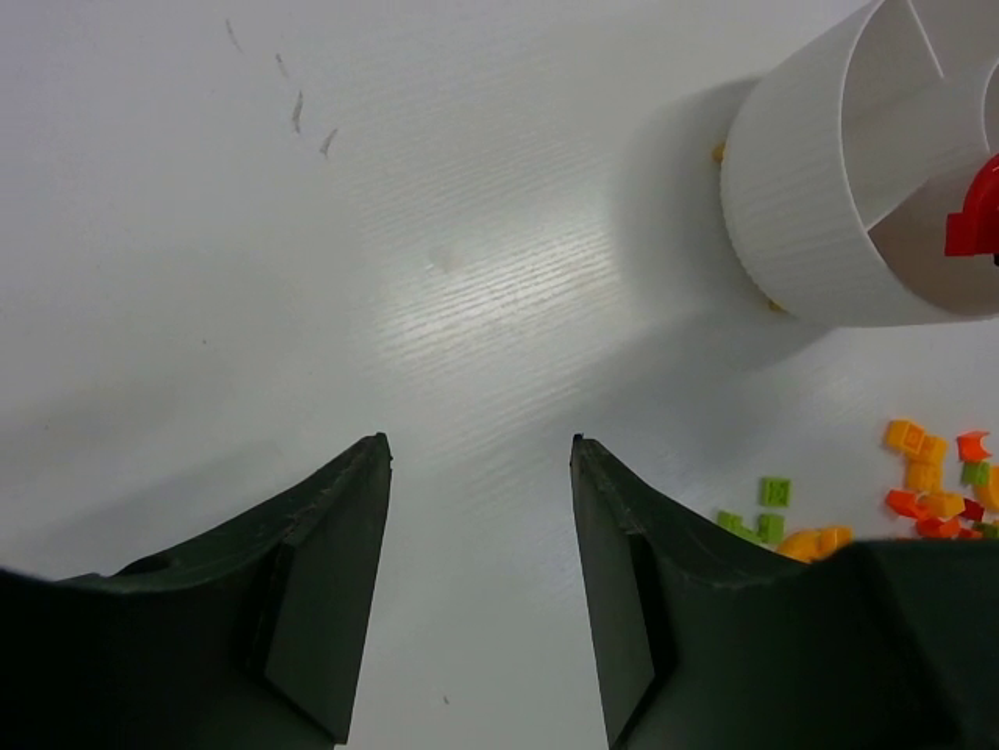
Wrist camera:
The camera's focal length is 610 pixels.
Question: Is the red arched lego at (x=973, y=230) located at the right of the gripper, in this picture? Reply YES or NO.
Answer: YES

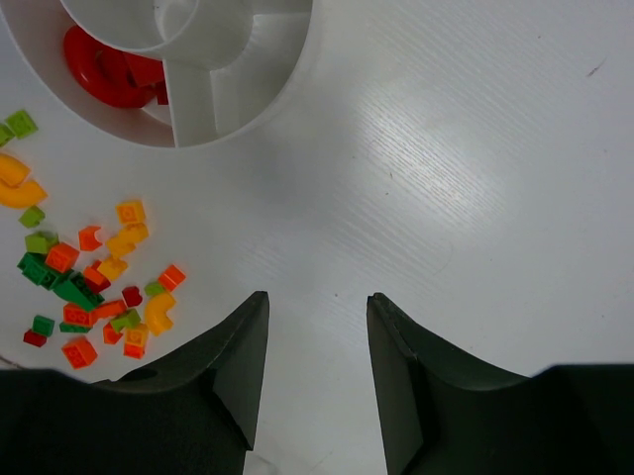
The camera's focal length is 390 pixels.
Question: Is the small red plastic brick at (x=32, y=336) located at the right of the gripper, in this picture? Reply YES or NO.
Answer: NO

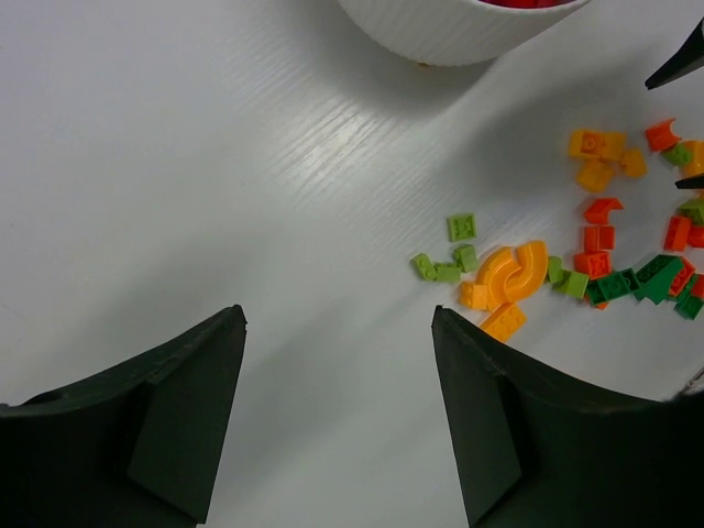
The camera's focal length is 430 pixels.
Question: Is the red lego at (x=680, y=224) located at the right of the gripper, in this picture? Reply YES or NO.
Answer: YES

